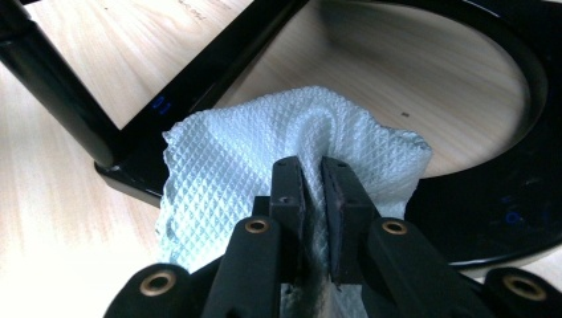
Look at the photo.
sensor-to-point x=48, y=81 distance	0.105 m
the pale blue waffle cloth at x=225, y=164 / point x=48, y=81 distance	0.072 m
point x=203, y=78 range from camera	0.181 m
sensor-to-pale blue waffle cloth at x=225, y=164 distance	0.113 m
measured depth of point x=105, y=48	0.237 m
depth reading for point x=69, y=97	0.113 m
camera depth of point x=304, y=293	0.080 m
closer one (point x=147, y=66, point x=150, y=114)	Point x=150, y=114
